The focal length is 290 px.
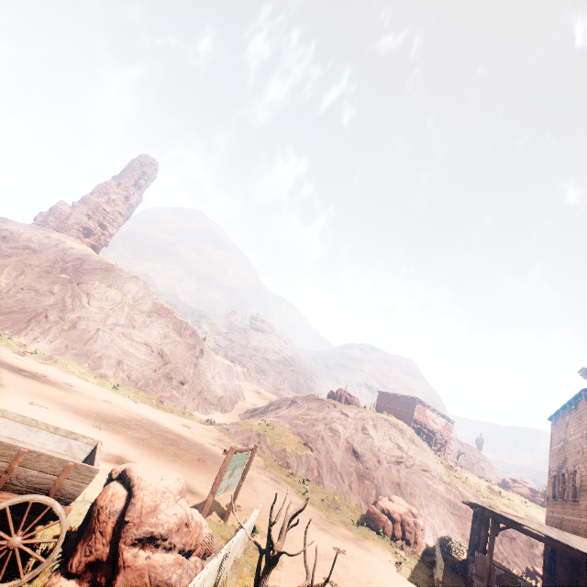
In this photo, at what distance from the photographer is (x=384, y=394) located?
51062 millimetres

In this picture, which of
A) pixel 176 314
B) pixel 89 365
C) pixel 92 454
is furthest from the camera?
pixel 176 314

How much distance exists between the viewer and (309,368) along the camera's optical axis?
242 feet

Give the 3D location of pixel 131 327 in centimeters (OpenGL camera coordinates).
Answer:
(-1848, -393, -3350)

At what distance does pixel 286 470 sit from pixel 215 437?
21.8 feet

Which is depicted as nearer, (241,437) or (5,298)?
(241,437)

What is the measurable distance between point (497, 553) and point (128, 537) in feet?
108

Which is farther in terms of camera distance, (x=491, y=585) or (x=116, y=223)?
(x=116, y=223)

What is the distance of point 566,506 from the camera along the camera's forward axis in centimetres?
1598

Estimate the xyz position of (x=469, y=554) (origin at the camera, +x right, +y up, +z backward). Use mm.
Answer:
(10781, -16017, -18016)

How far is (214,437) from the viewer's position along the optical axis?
2420 centimetres

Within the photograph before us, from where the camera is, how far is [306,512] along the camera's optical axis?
14891 mm

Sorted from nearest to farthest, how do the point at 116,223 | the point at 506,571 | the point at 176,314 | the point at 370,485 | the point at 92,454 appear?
the point at 92,454 → the point at 506,571 → the point at 370,485 → the point at 176,314 → the point at 116,223

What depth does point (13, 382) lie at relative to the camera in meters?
14.1

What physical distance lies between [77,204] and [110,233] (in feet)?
25.1

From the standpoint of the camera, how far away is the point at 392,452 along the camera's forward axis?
2805 centimetres

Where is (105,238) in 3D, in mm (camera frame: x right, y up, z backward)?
(-38603, 11421, -60406)

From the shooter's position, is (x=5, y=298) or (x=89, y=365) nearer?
(x=89, y=365)

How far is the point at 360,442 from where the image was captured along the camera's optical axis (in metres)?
28.7

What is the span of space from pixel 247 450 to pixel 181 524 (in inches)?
188

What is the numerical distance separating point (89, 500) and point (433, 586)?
550 inches

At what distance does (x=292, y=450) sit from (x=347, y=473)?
5.17 meters

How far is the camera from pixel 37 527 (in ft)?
17.9
